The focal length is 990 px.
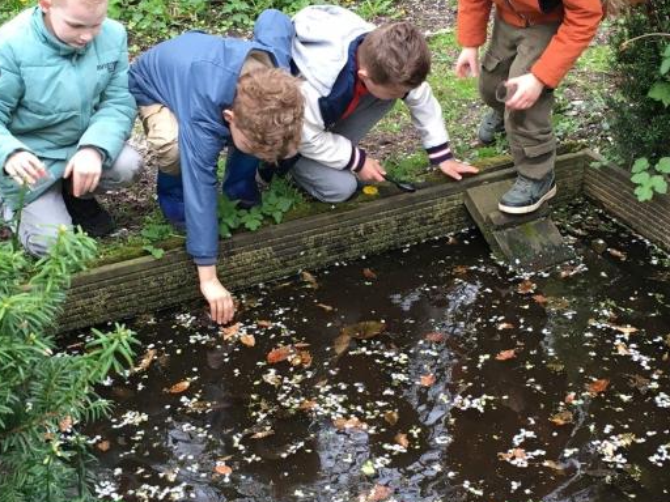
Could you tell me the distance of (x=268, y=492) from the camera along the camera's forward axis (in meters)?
3.05

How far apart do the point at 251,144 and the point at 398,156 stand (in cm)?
140

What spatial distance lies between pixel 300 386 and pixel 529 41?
1730 mm

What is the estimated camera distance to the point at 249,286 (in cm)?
412

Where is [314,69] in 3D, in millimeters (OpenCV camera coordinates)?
(-79, -709, 3858)

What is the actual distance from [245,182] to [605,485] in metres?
1.86

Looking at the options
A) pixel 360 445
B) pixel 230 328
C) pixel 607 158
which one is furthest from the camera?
pixel 607 158

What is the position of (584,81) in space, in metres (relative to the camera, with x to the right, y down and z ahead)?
(1.37, -0.93, 5.41)

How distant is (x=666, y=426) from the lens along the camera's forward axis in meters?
3.31

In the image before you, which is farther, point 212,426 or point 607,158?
point 607,158

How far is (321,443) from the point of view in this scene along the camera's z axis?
325cm

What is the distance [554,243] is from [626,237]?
40 centimetres

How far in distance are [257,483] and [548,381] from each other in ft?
3.76

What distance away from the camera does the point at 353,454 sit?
3194 millimetres

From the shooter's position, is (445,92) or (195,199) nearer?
(195,199)

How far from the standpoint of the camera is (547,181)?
441cm

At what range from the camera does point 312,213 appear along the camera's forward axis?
4.17m

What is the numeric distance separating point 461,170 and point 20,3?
3157 mm

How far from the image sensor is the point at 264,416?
3386 mm

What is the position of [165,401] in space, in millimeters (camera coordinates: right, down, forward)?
(-593, 529, 3458)

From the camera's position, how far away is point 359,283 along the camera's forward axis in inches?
164

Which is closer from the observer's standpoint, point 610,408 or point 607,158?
point 610,408

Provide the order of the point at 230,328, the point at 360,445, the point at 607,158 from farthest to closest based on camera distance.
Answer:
the point at 607,158 > the point at 230,328 > the point at 360,445
